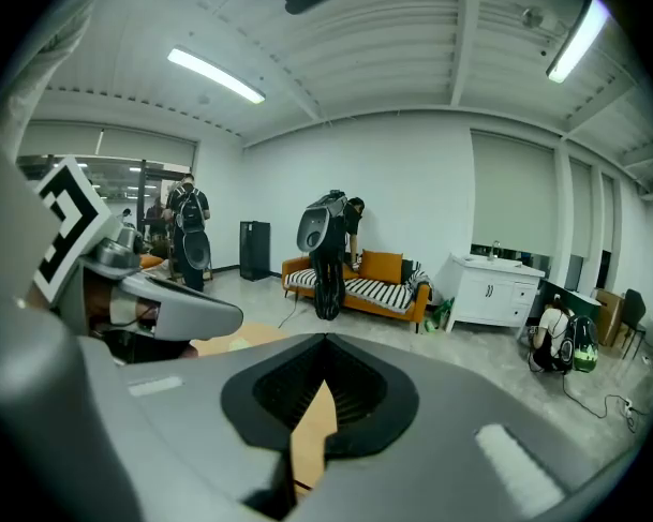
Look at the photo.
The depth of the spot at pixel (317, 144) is two hundred seventeen centimetres.
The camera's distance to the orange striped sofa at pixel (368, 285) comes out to one hundred seventy-two centimetres.
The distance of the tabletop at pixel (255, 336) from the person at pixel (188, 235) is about one hundred sixty-six centimetres.
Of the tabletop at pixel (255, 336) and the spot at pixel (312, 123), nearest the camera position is the tabletop at pixel (255, 336).
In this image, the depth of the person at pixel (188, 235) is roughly one hundred fifty-five centimetres.
